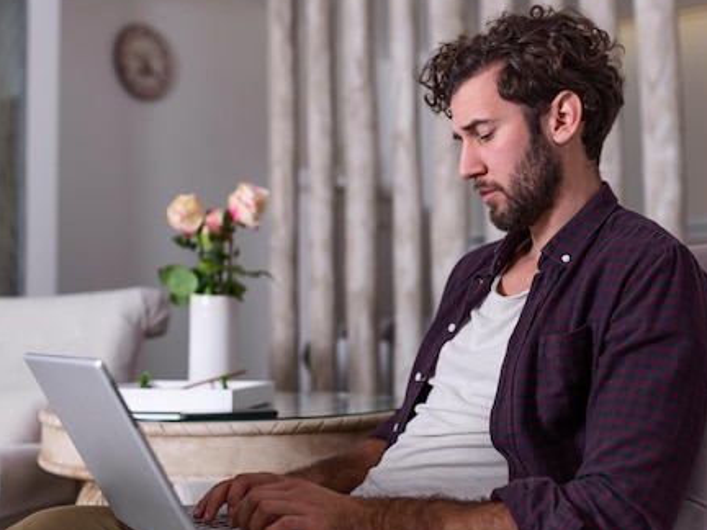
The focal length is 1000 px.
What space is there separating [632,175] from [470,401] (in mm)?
4951

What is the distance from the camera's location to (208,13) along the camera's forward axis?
15.5 ft

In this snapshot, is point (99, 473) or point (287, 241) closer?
point (99, 473)

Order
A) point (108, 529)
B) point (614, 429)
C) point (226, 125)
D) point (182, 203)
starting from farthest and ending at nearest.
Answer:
point (226, 125), point (182, 203), point (108, 529), point (614, 429)

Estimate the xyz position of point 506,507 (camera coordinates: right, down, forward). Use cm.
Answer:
(17, 28, 114)

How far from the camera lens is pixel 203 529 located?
135 centimetres

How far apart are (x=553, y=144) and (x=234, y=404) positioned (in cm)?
82

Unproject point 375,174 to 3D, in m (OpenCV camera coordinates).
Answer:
(0.07, -0.28, 3.12)

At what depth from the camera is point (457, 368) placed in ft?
4.91

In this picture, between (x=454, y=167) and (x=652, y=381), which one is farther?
(x=454, y=167)

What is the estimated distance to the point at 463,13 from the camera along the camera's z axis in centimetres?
292

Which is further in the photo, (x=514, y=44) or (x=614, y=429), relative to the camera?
(x=514, y=44)

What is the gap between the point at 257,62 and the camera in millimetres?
5082

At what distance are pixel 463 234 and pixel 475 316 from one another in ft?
4.45

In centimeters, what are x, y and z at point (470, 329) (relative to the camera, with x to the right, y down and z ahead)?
(18, 10, 154)

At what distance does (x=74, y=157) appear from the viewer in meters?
3.96

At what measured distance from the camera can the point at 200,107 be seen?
15.3ft

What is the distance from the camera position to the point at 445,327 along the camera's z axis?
1.63 m

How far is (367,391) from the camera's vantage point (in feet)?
9.87

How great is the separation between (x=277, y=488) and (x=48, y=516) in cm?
38

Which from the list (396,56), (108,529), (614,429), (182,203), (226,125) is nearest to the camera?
(614,429)

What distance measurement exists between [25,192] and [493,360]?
2.52 m

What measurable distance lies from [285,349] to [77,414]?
1.96 metres
